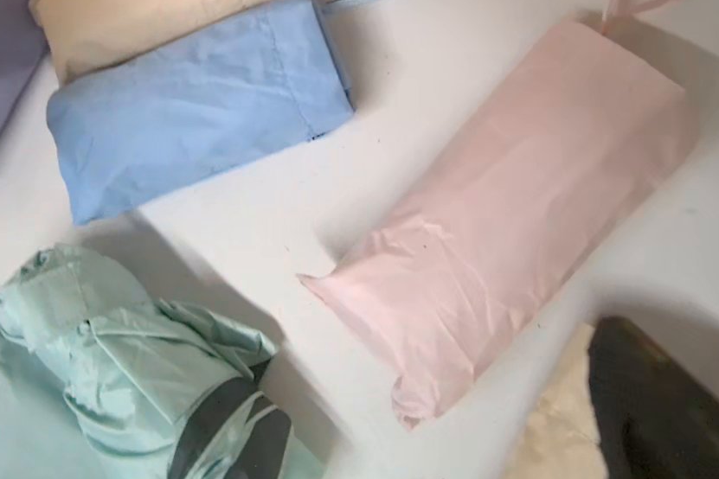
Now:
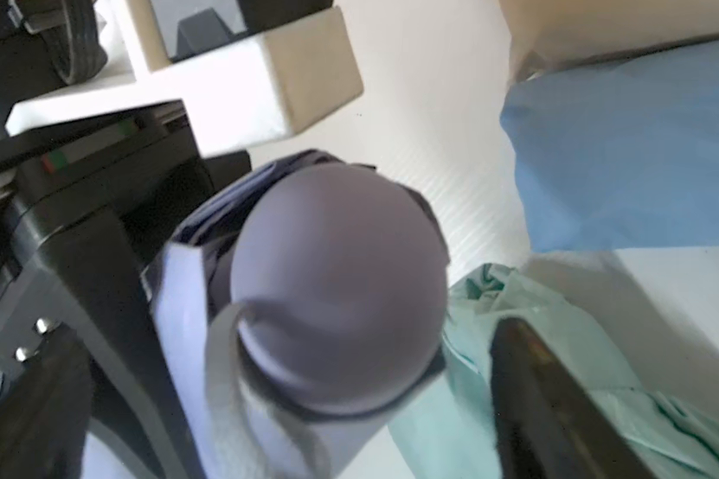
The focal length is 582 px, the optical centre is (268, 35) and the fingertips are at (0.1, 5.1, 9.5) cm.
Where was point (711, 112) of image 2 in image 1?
[175, 81]
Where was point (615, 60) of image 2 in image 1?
[124, 61]
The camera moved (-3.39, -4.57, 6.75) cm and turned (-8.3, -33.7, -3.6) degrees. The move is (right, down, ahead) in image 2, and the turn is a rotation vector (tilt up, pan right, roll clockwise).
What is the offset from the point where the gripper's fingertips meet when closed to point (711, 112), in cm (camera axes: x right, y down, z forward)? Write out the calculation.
Match in image 1: (175, 81)
Lens distortion: small
With the camera's turn undone = (175, 81) rotated by (8.3, 33.7, 3.6) degrees = (535, 0)
Parallax in x = 535 - 711 = -176 px
Pixels from centre = 535 - 268 = 267 px
Depth = (focal length * move right - pixels from centre * move ahead) / parallax = (582 * (-3.39) - 267 * 6.75) / (-176) = (-1972.98 - 1802.25) / (-176) = -3775.23 / (-176) = 21.5 cm
Right of the camera = (x - centre x) * depth / focal length = (711 - 268) * 21.5 / 582 = 16.4 cm
Down from the camera = (y - centre y) * depth / focal length = (112 - 35) * 21.5 / 582 = 2.8 cm
From the fingertips = (right, down, depth) - fingertips = (16.4, 2.8, 21.5) - (0.1, 5.1, 9.5) = (16.3, -2.3, 12.0) cm
Is that point where the fingertips would close? no
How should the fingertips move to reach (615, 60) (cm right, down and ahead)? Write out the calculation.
Match in image 1: (124, 61)
Lens distortion: small
With the camera's turn undone = (124, 61) rotated by (8.3, 33.7, 3.6) degrees = (480, -25)
Parallax in x = 480 - 615 = -135 px
Pixels from centre = 480 - 268 = 212 px
Depth = (focal length * move right - pixels from centre * move ahead) / parallax = (582 * (-3.39) - 212 * 6.75) / (-135) = (-1972.98 - 1431) / (-135) = -3403.98 / (-135) = 25.2 cm
Right of the camera = (x - centre x) * depth / focal length = (615 - 268) * 25.2 / 582 = 15.0 cm
Down from the camera = (y - centre y) * depth / focal length = (60 - 35) * 25.2 / 582 = 1.1 cm
From the fingertips = (right, down, depth) - fingertips = (15.0, 1.1, 25.2) - (0.1, 5.1, 9.5) = (14.9, -4.0, 15.7) cm
Is that point where the fingertips would close? no
